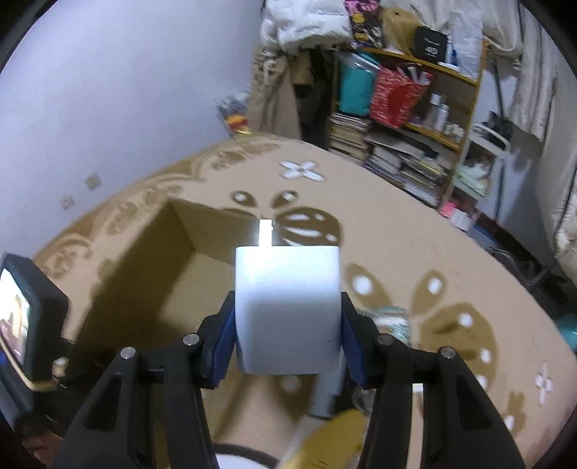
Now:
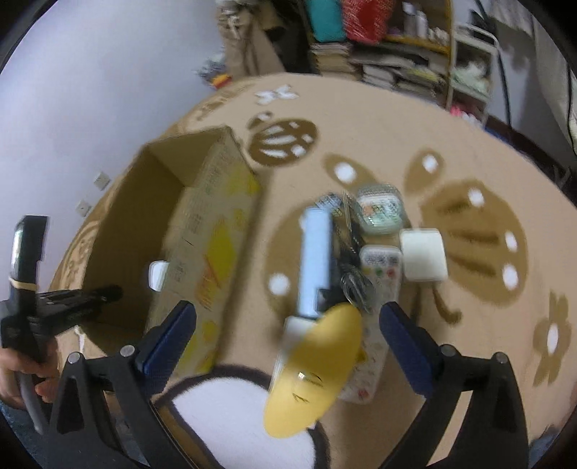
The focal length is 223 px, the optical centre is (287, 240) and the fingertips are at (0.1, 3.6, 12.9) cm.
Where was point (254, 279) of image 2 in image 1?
[266, 374]
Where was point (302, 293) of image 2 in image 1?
[316, 397]
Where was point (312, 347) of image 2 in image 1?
[321, 441]
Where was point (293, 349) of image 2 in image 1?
[304, 441]
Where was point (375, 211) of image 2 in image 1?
[388, 332]
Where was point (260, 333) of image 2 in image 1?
[268, 422]
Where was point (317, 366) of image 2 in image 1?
[324, 455]
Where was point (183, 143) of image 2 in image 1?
[210, 214]
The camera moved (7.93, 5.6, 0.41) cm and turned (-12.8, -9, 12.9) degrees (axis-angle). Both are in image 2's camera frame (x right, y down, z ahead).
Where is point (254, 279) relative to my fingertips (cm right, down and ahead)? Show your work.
Same point in image 1: (266, 374)
Lens distortion: noticeable, but triangulation still works here
Corrected for the turn = (266, 374) rotated by (12.8, 9, -12.9) degrees = (324, 312)
Disparity in x = 324 − 254 = 70 px
Pixels from centre = 324 − 287 = 37 px
Depth = (focal length × move right − pixels from centre × move ahead) / disparity = (223 × 7.93 − 37 × 0.41) / 70 = (1768.39 − 15.17) / 70 = 1753.22 / 70 = 25.0 cm
Right of the camera = (x − centre x) × depth / focal length = (254 − 287) × 25.0 / 223 = -3.7 cm
Down from the camera = (y − centre y) × depth / focal length = (279 − 240) × 25.0 / 223 = 4.4 cm
From the fingertips = (right, down, depth) − fingertips = (-3.7, 4.4, 25.0) − (0.1, 3.6, 12.9) = (-3.8, 0.8, 12.1) cm
If I closed now, would that point be between the fingertips? no
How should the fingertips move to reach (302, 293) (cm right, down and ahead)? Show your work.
Same point in image 1: (316, 397)
Lens distortion: too large to triangulate
Estimated depth ≈ 20.7 cm
Right of the camera ≈ 1.4 cm
Down from the camera ≈ 5.1 cm
From the fingertips = (right, down, depth) − fingertips = (1.4, 5.1, 20.7) − (0.1, 3.6, 12.9) = (1.3, 1.5, 7.8) cm
If I closed now, would that point be between the fingertips? no
